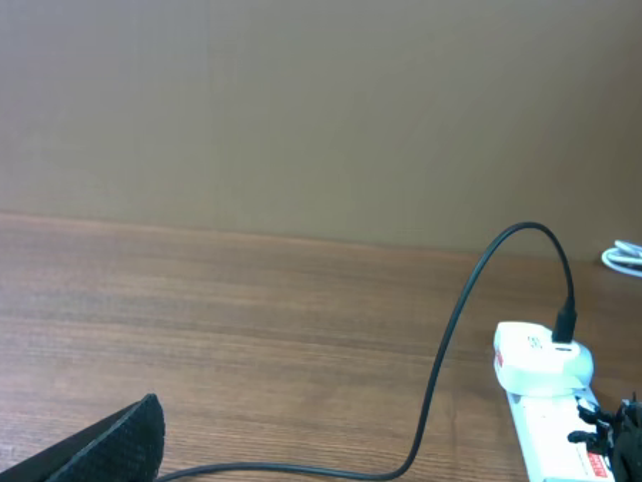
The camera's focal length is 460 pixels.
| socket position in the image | 547,419 |
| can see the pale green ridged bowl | no |
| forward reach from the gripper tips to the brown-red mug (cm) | brown-red mug not visible |
